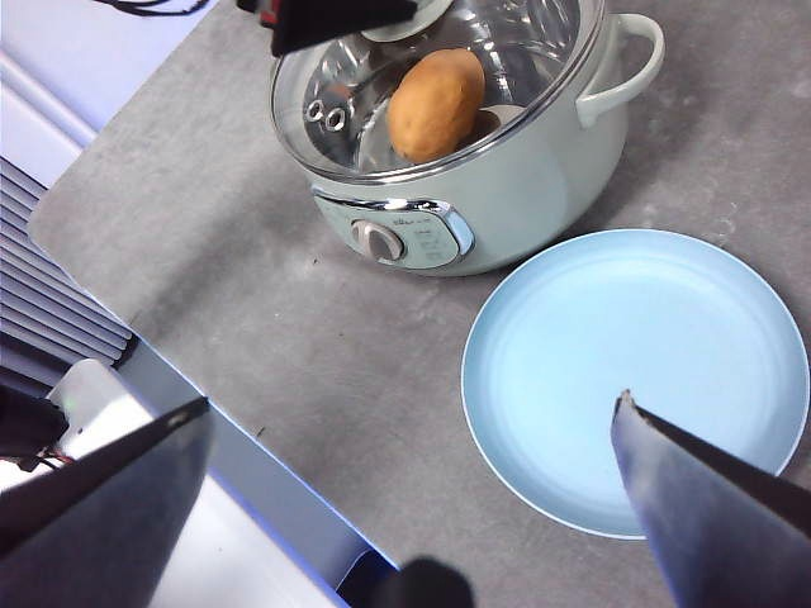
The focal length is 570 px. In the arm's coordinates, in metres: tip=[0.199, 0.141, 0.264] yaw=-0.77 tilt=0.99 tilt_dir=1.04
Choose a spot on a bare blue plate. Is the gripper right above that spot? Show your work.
Bare blue plate: at (636, 379)
Where the gripper would land: (555, 573)
Gap right in the picture: about 0.067 m
Gap up in the picture: about 0.108 m
Picture right, in the arm's axes = (cos(yaw), sin(yaw)) = (cos(-0.77), sin(-0.77)) = (0.718, -0.696)
Picture up, in the arm's axes = (-sin(yaw), cos(yaw)) = (0.696, 0.718)
Move = gap right * picture right + gap up * picture up = 0.067 * (0.718, -0.696) + 0.108 * (0.696, 0.718) = (0.123, 0.031) m
New position = tip + move = (0.199, 0.141) + (0.123, 0.031) = (0.322, 0.172) m
Length of the move = sqrt(0.123^2 + 0.031^2) = 0.127 m
Lined up (within 0.02 m)? 0.127 >= 0.02, so no
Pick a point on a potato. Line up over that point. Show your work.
Potato: at (436, 103)
Where the gripper would land: (555, 573)
Gap right in the picture: about -0.033 m
Gap up in the picture: about 0.298 m
Picture right, in the arm's axes = (cos(yaw), sin(yaw)) = (cos(-0.77), sin(-0.77)) = (0.718, -0.696)
Picture up, in the arm's axes = (-sin(yaw), cos(yaw)) = (0.696, 0.718)
Move = gap right * picture right + gap up * picture up = -0.033 * (0.718, -0.696) + 0.298 * (0.696, 0.718) = (0.184, 0.237) m
New position = tip + move = (0.199, 0.141) + (0.184, 0.237) = (0.383, 0.378) m
Length of the move = sqrt(0.184^2 + 0.237^2) = 0.300 m
Lined up before moving (within 0.02 m)? 0.300 >= 0.02, so no
